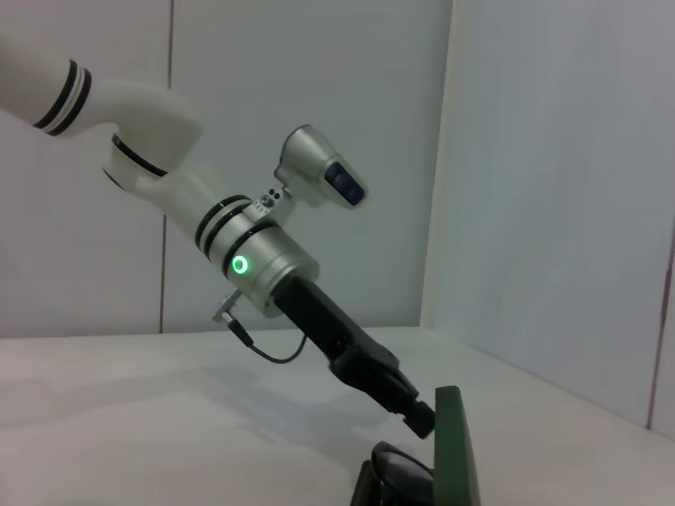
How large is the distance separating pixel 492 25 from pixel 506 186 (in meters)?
0.207

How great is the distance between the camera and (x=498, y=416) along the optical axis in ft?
2.072

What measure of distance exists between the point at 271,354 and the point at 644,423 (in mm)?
408

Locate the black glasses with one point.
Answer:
(397, 470)

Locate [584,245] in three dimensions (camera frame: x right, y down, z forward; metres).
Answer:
(0.255, -0.011, 0.682)

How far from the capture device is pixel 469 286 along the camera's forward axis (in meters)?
0.878

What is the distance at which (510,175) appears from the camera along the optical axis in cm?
79.2

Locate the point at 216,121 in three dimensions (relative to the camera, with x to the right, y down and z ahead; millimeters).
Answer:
(-157, -165, 788)

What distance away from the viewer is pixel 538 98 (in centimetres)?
74.3

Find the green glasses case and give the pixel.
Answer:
(454, 453)

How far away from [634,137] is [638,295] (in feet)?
0.499

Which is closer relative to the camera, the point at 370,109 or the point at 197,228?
the point at 197,228

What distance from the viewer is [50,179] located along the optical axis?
728mm

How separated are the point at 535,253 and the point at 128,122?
49.2 centimetres

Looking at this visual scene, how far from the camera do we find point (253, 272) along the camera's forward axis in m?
0.452

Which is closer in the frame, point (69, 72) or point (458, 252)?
point (69, 72)

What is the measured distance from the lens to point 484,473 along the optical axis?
50.7cm

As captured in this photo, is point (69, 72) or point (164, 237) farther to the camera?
point (164, 237)

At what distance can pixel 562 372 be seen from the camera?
2.367ft
